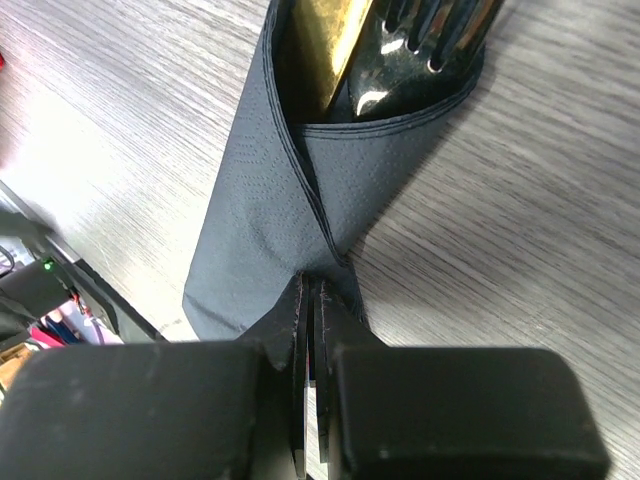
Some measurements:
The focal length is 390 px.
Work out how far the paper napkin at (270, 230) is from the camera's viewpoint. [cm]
Roughly 13.8cm from the viewpoint.
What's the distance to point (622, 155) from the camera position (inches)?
It's 2.7in away.
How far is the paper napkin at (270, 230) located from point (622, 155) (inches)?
I get 3.9in.
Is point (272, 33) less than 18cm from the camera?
Yes
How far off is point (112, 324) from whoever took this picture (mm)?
Roughly 460mm.
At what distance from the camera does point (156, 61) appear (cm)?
Its depth is about 14.1cm.
